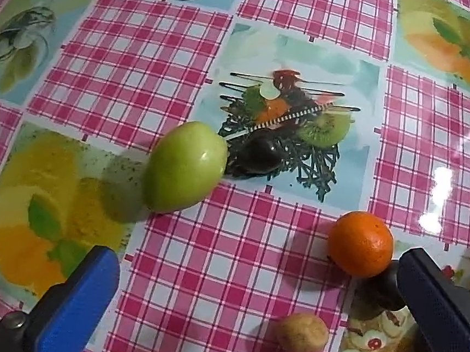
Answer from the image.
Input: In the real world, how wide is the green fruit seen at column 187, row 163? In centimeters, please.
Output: 3.7 cm.
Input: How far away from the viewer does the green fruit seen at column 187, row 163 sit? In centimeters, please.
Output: 16.5 cm.
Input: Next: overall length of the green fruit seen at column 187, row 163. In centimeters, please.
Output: 5.3 cm.
